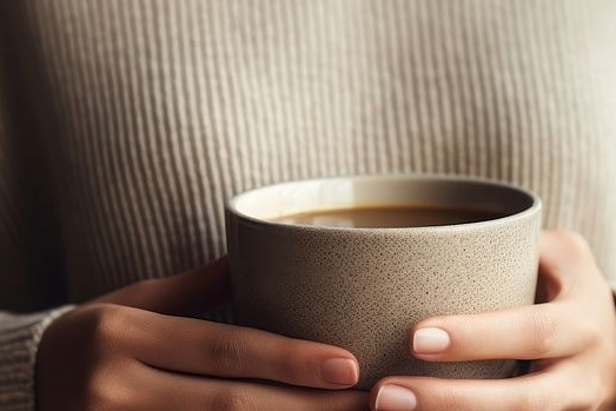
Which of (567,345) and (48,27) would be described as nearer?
(567,345)

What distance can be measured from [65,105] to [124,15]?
0.24 feet

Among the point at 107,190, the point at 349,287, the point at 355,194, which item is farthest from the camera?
the point at 107,190

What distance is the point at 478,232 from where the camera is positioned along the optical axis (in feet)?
1.42

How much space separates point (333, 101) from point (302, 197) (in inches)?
6.5

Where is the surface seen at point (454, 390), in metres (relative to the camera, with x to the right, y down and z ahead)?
(0.06, 0.08, 0.45)

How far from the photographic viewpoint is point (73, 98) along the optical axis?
2.21 feet

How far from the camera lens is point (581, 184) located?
0.67 meters

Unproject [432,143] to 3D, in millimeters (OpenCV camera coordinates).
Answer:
(81, -41, 675)

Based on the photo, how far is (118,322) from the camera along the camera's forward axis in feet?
1.67

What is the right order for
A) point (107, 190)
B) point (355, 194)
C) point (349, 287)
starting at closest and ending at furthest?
1. point (349, 287)
2. point (355, 194)
3. point (107, 190)

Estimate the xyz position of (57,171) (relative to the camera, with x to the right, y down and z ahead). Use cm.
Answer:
(-17, -2, 70)

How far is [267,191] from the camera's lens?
20.0 inches

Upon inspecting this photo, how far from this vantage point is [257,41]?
2.24 ft

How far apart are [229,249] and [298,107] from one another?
0.21 metres

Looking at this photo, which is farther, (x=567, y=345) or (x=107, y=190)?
(x=107, y=190)

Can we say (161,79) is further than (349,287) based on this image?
Yes

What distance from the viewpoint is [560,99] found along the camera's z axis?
2.21 ft

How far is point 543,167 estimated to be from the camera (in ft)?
2.17

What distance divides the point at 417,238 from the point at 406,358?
0.18 feet

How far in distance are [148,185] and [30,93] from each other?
138 mm

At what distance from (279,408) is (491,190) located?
0.15 meters

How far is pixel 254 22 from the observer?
688 millimetres
